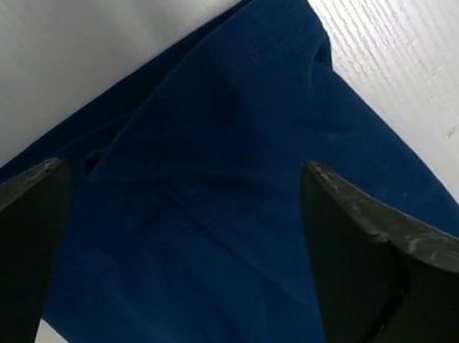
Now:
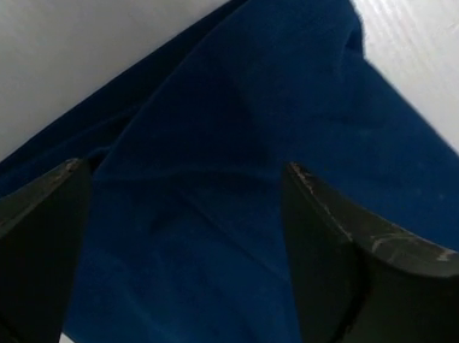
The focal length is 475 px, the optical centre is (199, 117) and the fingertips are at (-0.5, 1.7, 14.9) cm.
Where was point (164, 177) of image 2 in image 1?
[153, 179]
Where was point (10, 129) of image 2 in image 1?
[11, 135]
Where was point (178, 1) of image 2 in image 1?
[165, 21]
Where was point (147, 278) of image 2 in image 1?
[138, 276]
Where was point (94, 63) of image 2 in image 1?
[90, 75]
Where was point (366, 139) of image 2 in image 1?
[334, 142]
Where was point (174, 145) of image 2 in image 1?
[162, 149]
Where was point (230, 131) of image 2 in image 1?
[213, 136]
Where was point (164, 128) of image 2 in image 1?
[153, 134]
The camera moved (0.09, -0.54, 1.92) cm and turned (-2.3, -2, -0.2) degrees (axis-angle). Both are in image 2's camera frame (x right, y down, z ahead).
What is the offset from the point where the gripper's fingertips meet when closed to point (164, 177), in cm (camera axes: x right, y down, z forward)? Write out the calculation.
Same point in image 1: (153, 179)
Lens distortion: small
Corrected for the turn = (153, 179) rotated by (2.3, 2, 0.2) degrees = (170, 159)
Parallax in y = 159 - 177 = -18 px
Pixels from centre = 159 - 117 = 42 px
Depth = (focal length * move down - pixels from centre * move ahead) / parallax = (475 * (-0.54) - 42 * 1.92) / (-18) = (-256.5 - 80.64) / (-18) = -337.14 / (-18) = 18.7 cm
Right of the camera = (x - centre x) * depth / focal length = (164 - 199) * 18.7 / 475 = -1.4 cm
Down from the camera = (y - centre y) * depth / focal length = (177 - 117) * 18.7 / 475 = 2.4 cm
From the fingertips = (right, down, depth) - fingertips = (-1.4, 2.4, 18.7) - (-0.5, 1.7, 14.9) = (-0.9, 0.7, 3.8) cm
Is that point where the fingertips would close? no
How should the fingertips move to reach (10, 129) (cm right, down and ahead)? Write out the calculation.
Same point in image 1: (11, 135)
Lens distortion: small
Corrected for the turn = (11, 135) rotated by (2.3, 2, 0.2) degrees = (30, 115)
Parallax in x = 30 - 10 = 20 px
Pixels from centre = 30 - 199 = -169 px
Depth = (focal length * move right - pixels from centre * move ahead) / parallax = (475 * 0.09 - (-169) * 1.92) / 20 = (42.75 - (-324.48)) / 20 = 367.23 / 20 = 18.4 cm
Right of the camera = (x - centre x) * depth / focal length = (10 - 199) * 18.4 / 475 = -7.3 cm
Down from the camera = (y - centre y) * depth / focal length = (129 - 117) * 18.4 / 475 = 0.5 cm
From the fingertips = (right, down, depth) - fingertips = (-7.3, 0.5, 18.4) - (-0.5, 1.7, 14.9) = (-6.8, -1.2, 3.5) cm
Is that point where the fingertips would close? no
